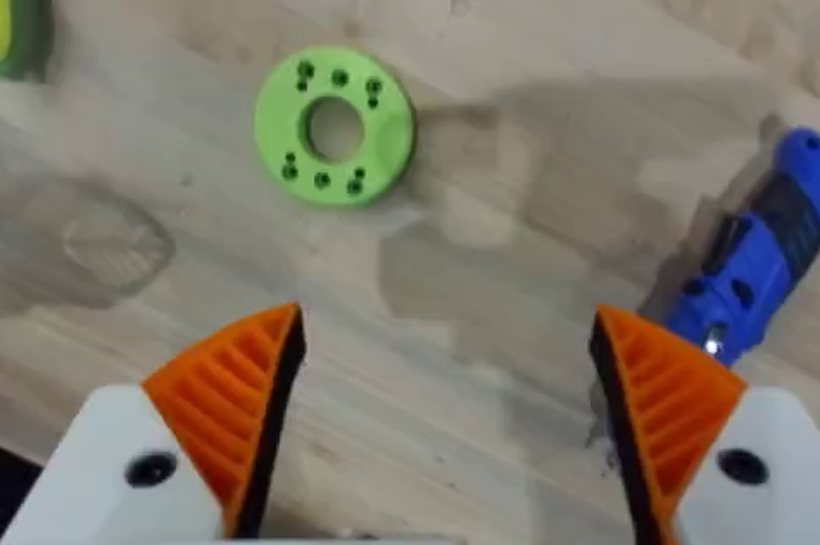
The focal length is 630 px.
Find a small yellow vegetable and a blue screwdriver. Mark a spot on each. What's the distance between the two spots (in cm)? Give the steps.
Small yellow vegetable: pixel (9, 31), depth ≈ 33.1 cm
Blue screwdriver: pixel (762, 259), depth ≈ 33.3 cm
Offset across the image ≈ 41.4 cm
Depth offset = 33.3 − 33.1 = 0.2 cm
Straight-line distance = √(offset across the image² + depth offset²) = √(41.4² + 0.2²) = 41.4 cm
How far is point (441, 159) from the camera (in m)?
0.368
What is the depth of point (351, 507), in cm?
43.8
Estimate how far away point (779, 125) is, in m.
0.349
